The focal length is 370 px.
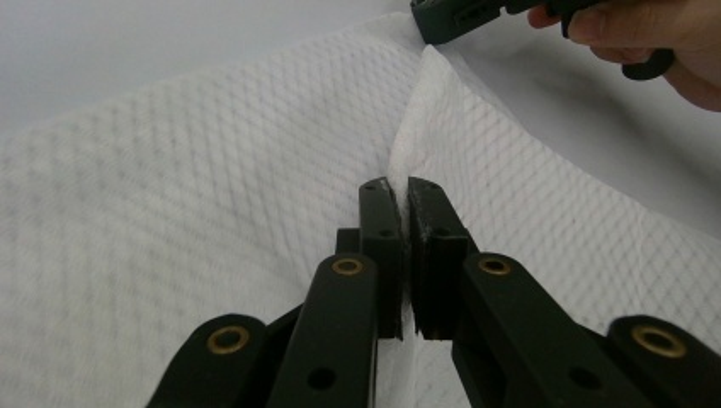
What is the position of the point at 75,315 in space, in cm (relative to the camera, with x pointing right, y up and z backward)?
(-8.4, -3.3, -10.8)

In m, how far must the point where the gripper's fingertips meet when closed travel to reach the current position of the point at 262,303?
0.053

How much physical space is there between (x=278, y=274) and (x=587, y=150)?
0.642 feet

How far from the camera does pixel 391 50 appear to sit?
0.627ft

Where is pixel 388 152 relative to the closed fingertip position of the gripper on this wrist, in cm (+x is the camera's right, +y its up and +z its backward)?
(0.3, 2.5, -5.5)

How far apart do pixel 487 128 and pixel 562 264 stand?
0.076m

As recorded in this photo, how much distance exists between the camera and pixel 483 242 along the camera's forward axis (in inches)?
6.57

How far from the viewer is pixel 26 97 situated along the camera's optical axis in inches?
4.91

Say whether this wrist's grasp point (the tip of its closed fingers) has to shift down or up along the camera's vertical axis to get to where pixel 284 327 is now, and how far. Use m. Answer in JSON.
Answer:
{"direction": "down", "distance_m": 0.021}

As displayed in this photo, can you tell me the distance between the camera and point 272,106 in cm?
15.6

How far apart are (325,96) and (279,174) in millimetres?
45

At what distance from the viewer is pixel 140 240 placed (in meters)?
0.121

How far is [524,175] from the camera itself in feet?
0.616

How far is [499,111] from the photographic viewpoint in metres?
0.203

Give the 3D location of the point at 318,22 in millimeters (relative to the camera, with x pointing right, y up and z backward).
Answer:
(-21, 90, -182)

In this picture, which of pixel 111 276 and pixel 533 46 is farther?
pixel 533 46

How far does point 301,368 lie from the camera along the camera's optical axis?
52 mm

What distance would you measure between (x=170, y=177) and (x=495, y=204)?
0.140m

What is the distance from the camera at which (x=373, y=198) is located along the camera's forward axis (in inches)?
4.07

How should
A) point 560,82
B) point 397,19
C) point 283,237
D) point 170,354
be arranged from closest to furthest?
point 170,354 → point 283,237 → point 397,19 → point 560,82

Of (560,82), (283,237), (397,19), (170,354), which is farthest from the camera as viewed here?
(560,82)

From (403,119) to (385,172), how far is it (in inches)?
1.06

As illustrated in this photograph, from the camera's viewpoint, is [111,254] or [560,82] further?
[560,82]

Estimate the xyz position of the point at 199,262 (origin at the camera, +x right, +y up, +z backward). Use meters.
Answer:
(-0.055, -0.020, -0.125)

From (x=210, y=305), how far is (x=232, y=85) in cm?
8.9

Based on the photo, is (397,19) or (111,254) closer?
(111,254)

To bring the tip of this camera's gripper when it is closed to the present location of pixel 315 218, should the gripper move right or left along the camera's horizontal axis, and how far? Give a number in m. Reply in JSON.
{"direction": "left", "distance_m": 0.027}
